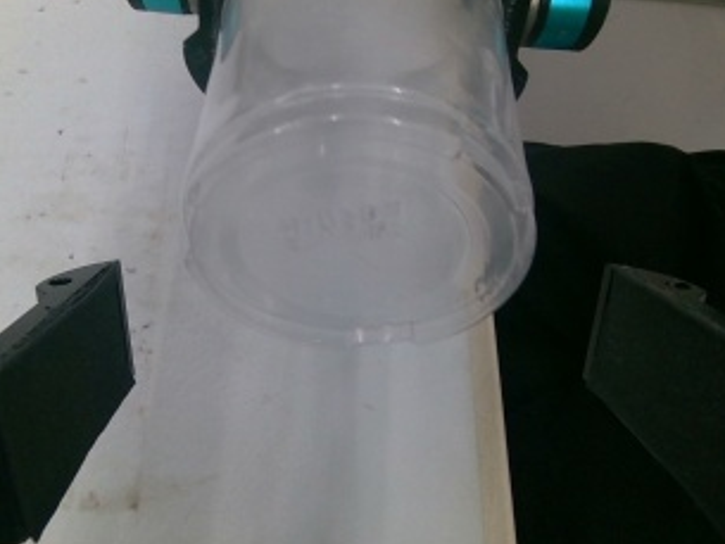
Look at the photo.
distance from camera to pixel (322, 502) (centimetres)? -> 20.7 cm
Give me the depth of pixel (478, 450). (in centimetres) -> 22.1 cm
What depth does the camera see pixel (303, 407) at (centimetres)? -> 21.8 cm
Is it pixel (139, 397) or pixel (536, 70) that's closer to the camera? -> pixel (139, 397)
